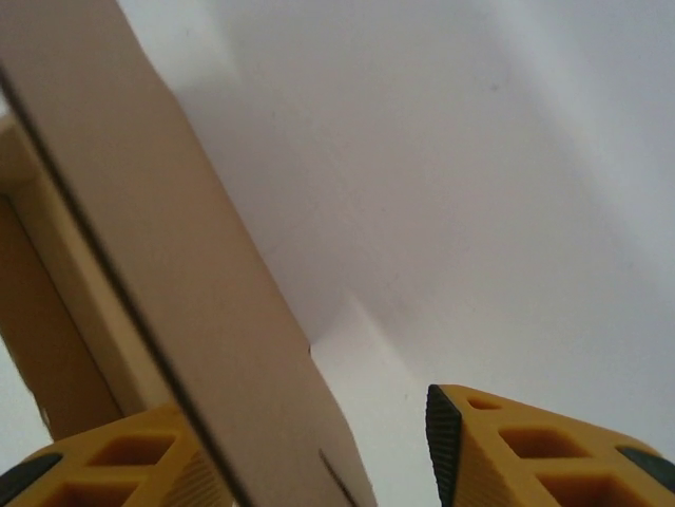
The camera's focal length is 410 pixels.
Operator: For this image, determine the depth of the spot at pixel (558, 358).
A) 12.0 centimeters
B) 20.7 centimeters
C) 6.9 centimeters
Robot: B)
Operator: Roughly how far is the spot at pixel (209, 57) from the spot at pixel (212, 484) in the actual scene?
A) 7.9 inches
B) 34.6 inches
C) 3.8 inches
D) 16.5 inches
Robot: A)
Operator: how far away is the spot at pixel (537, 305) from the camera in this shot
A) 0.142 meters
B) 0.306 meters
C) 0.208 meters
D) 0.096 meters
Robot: C)
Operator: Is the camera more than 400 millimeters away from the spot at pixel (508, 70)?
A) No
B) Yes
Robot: A)
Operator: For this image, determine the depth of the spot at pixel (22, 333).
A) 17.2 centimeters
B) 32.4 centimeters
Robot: A)
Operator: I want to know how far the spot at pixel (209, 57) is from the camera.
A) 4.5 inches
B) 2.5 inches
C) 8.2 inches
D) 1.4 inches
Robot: C)
